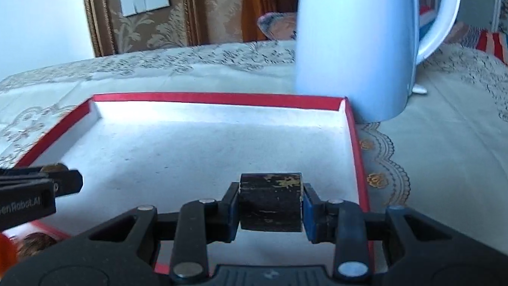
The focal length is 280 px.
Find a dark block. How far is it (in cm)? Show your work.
Location: (269, 197)
Opposite edges: (270, 173), (270, 231)
Apparent size = 231 − 173 = 58 px
Real size ≈ 2.8 cm
Distance from the camera = focal length × real size / apparent size = 280 × 2.8 / 58 = 13.5 cm
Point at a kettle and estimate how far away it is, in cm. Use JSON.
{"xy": [359, 47], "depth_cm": 27.8}
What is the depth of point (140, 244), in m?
0.065
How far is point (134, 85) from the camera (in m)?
0.419
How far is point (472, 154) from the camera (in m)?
0.240
